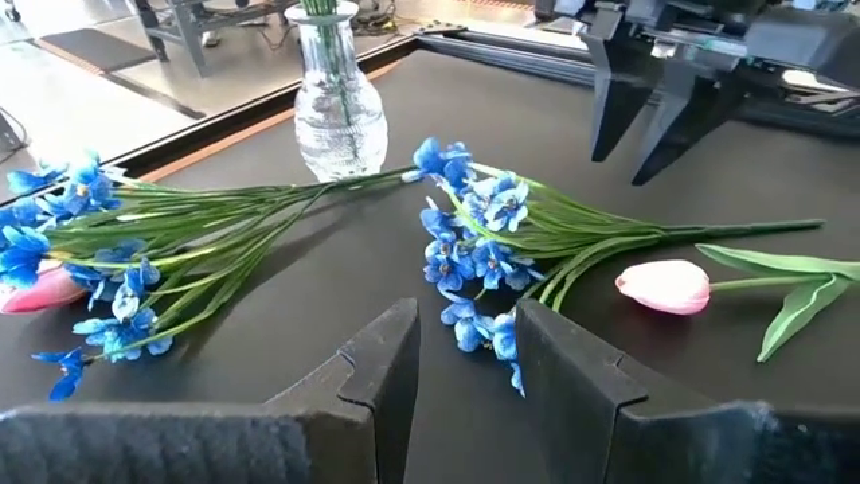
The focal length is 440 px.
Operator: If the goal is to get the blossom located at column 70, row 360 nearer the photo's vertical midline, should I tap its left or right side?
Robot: Left
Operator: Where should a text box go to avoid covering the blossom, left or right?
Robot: Right
